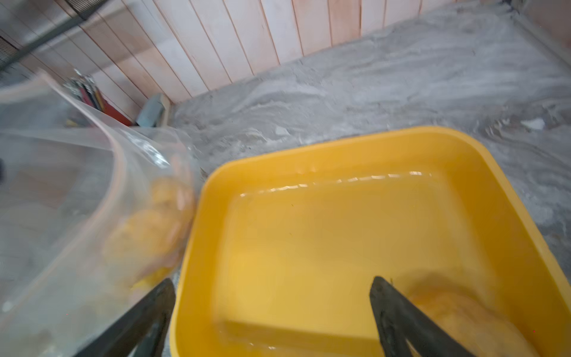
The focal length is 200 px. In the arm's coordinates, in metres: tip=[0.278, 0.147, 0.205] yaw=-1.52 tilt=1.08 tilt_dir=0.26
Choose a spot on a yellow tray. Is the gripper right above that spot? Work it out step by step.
Yellow tray: pixel (403, 206)
Where the gripper would land: (332, 305)
Error right in the image ≈ 0.112 m
Error up in the image ≈ 0.107 m
Image right, in the arm's axes = (cos(yaw), sin(yaw)) = (cos(-1.52), sin(-1.52)) = (0.051, -0.999)
Image up, in the arm's axes = (-sin(yaw), cos(yaw)) = (0.999, 0.051)
Move = error right × image right + error up × image up = 0.112 × (0.051, -0.999) + 0.107 × (0.999, 0.051) = (0.113, -0.106) m
Target = tip + move = (0.278, 0.147) + (0.113, -0.106) = (0.391, 0.041) m
Length of the move = √(0.113² + (-0.106)²) = 0.155 m
Lined up (within 0.02 m)? 0.155 ≥ 0.02, so no
